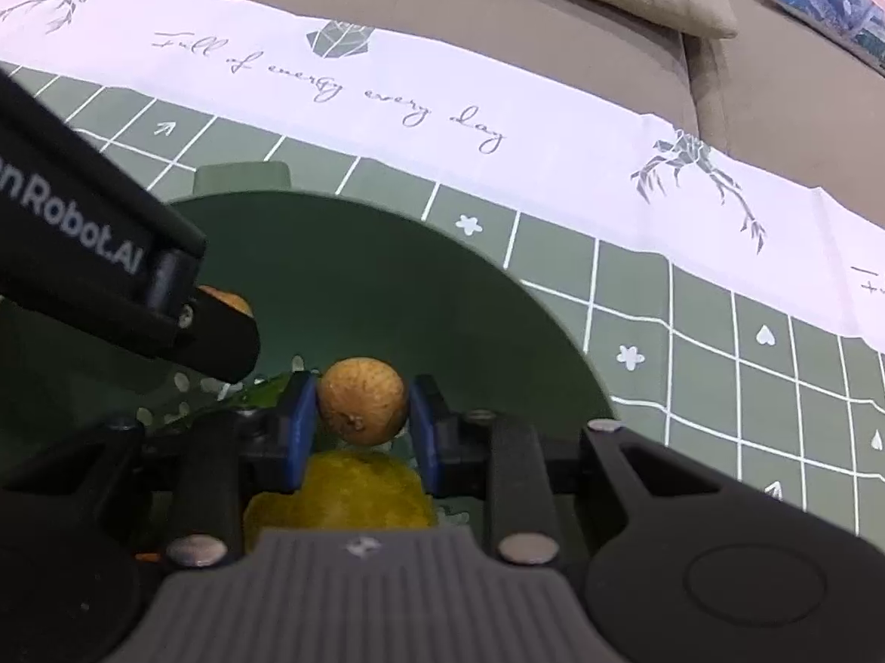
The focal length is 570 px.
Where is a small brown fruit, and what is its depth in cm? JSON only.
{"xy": [362, 393], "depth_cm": 13.3}
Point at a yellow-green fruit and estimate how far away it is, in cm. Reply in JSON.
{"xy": [349, 489], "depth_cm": 14.4}
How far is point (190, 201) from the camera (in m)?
0.176
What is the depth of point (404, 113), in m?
0.347
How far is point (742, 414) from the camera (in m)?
0.226
